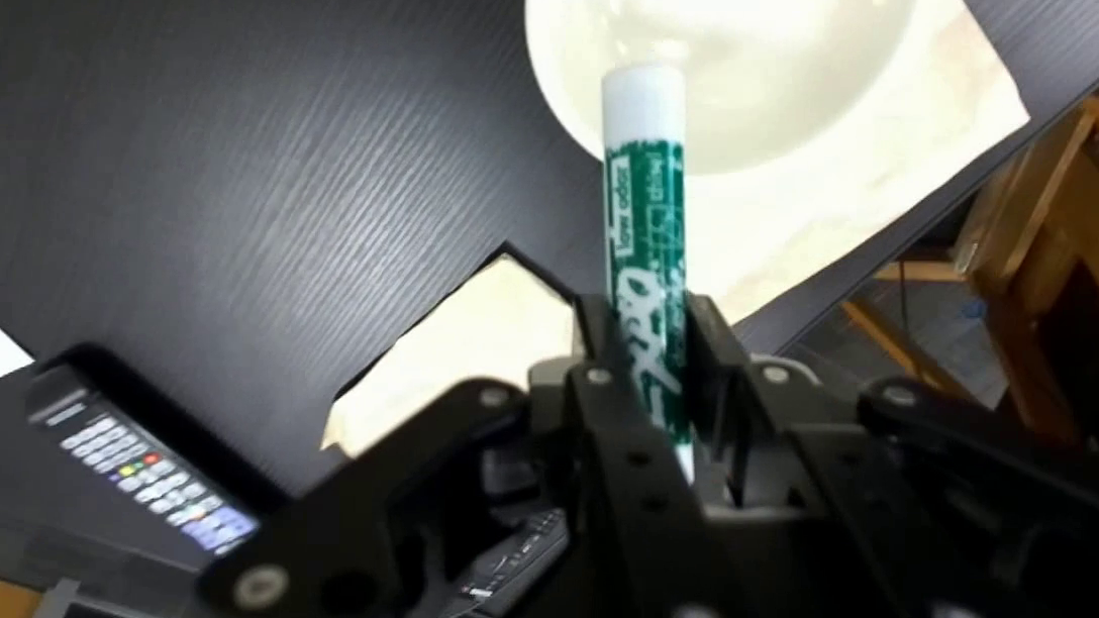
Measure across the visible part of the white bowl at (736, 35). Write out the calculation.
Actual span ≈ 13.5 cm
Opposite edges: (526, 35), (926, 35)
Span in the image = 926 − 526 = 400 px
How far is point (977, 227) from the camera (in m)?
1.404
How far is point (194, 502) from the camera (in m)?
0.452
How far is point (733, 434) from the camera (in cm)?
12.9
